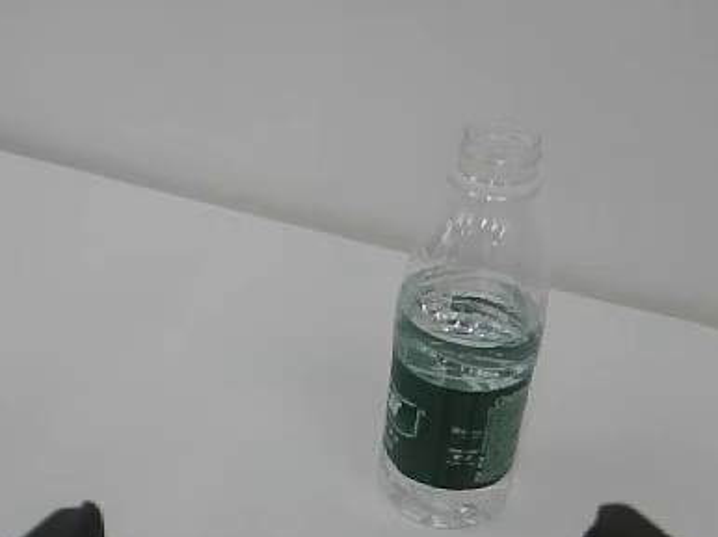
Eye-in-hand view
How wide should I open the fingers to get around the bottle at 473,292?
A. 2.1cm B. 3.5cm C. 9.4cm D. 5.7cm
D. 5.7cm
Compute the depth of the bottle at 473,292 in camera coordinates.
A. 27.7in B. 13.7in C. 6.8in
B. 13.7in
